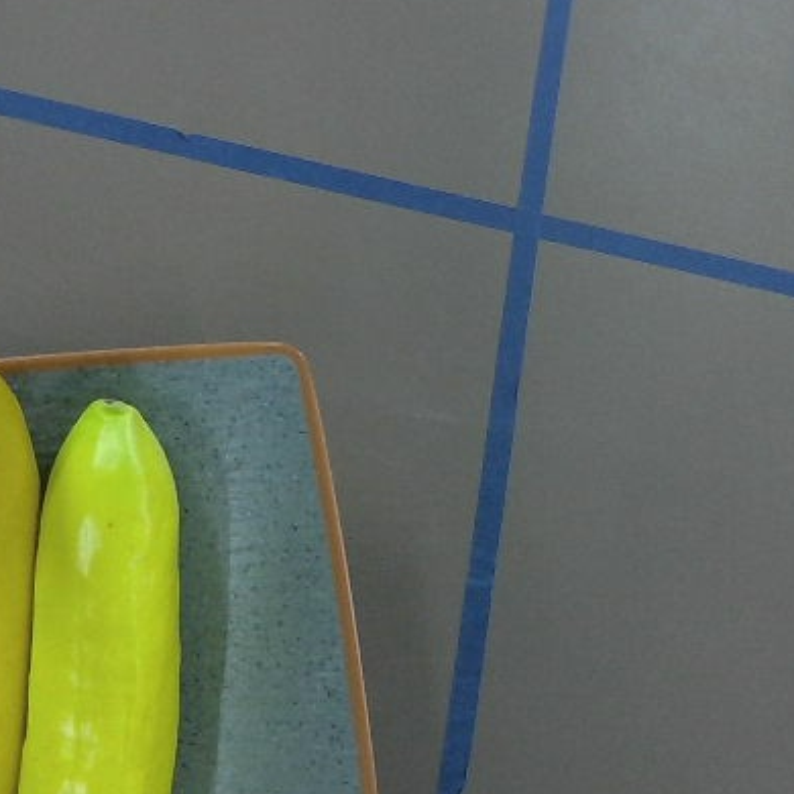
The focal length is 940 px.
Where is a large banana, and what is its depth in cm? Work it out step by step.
Location: (104, 660)
Opposite edges: (34, 629), (178, 644)
Size in pixels = √((178 − 34)² + (644 − 629)²) = 145 px
Actual size ≈ 3.7 cm
Distance from the camera = focal length × actual size ÷ size in pixels = 940 × 3.7 ÷ 145 = 24.0 cm
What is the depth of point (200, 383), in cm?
27.4
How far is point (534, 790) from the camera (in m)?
0.329
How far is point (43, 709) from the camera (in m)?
0.242
